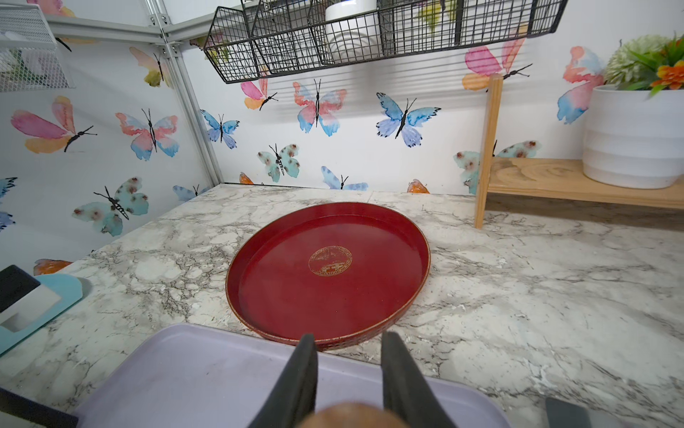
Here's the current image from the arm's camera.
**how far away is the point at <412, 210> from the camera in this shot
Answer in a sentence.**
The point at <412, 210> sits about 499 millimetres away.

**How much distance separates the camera from the point at <108, 330>? Answer in a sentence.**
The depth is 319 millimetres.

**Which has the larger depth value, the point at <80, 207> or the point at <240, 331>? Answer in a sentence.**
The point at <80, 207> is the farther one.

**Estimate how far from the lens the point at <405, 243> is. Answer in a sentence.**
Its depth is about 398 millimetres.

**what depth is the point at <201, 331> at
Answer in a sentence.**
The depth is 293 millimetres.

**How far from the camera would you say the point at <431, 218> is? Answer in a sentence.**
Its depth is about 468 millimetres.

**Length of the straight line joining the point at <201, 331> and the point at <412, 210>? Answer in a sentence.**
They're about 403 millimetres apart.

